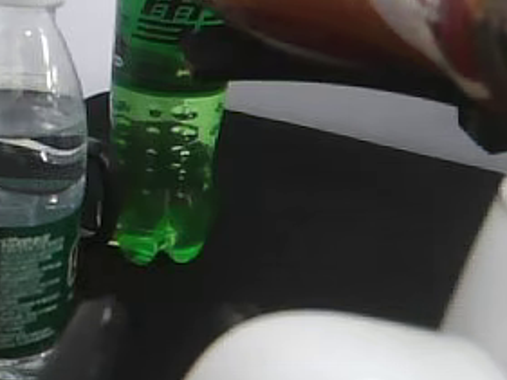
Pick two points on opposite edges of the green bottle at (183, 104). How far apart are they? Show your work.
Real size: about 6.3 cm
Edge pixels: (109, 99), (224, 108)
Size in the image = sqrt((224 - 109)^2 + (108 - 99)^2) = 115 px
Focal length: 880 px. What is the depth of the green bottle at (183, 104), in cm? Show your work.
Distance = focal length * real size / size in the image = 880 * 6.3 / 115 = 48.2 cm
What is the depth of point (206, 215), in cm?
49.5
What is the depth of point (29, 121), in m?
0.319
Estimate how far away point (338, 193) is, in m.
0.591
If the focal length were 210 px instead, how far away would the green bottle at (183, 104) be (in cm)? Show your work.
Distance = focal length * real size / size in the image = 210 * 6.3 / 115 = 11.5 cm
